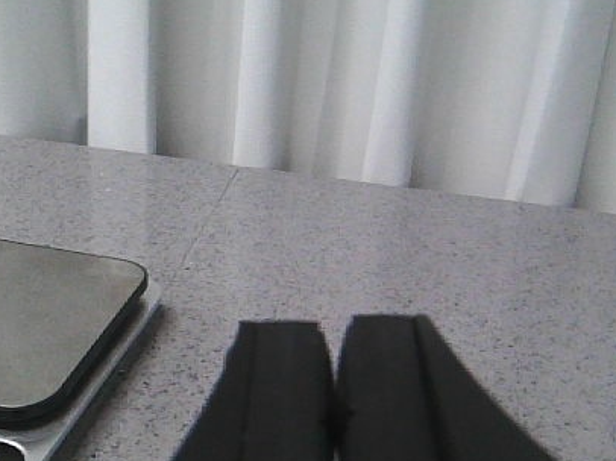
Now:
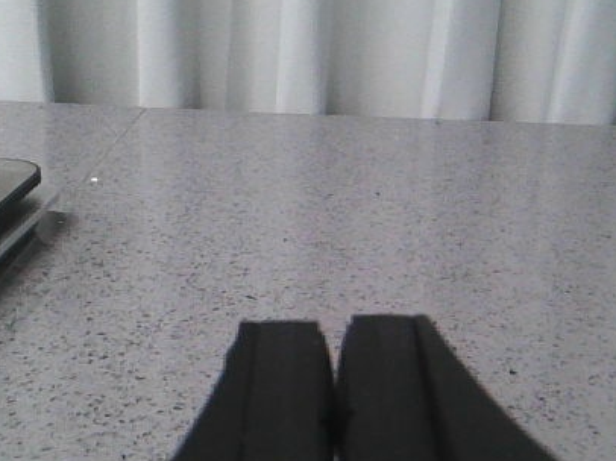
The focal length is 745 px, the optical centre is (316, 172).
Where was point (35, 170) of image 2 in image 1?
[143, 276]
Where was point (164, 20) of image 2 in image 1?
[264, 86]
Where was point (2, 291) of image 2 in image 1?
[108, 403]
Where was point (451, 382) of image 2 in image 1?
on the gripper
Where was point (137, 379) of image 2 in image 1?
out of view
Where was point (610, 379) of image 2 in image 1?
out of view
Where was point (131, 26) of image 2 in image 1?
[232, 87]
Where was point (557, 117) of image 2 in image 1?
out of view
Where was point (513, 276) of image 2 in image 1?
[584, 432]
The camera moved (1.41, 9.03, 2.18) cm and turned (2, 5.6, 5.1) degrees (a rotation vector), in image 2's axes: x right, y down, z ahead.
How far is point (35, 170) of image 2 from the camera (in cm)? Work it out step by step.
In image 1: (143, 276)
Lens distortion: small
With the camera's turn undone = (143, 276) rotated by (-2, -5.6, -5.1) degrees = (75, 325)
Parallax in y = 325 - 170 = 155 px
Pixels from centre = 325 - 172 = 153 px
Depth = (focal length * move down - pixels from centre * move ahead) / parallax = (745 * 9.03 - 153 * 2.18) / 155 = (6727.35 - 333.54) / 155 = 6393.81 / 155 = 41.3 cm
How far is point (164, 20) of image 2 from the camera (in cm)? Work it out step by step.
In image 1: (264, 86)
Lens distortion: small
With the camera's turn undone = (264, 86) rotated by (-2, -5.6, -5.1) degrees = (184, 120)
Parallax in y = 120 - 20 = 100 px
Pixels from centre = 120 - 172 = -52 px
Depth = (focal length * move down - pixels from centre * move ahead) / parallax = (745 * 9.03 - (-52) * 2.18) / 100 = (6727.35 - (-113.36)) / 100 = 6840.71 / 100 = 68.4 cm
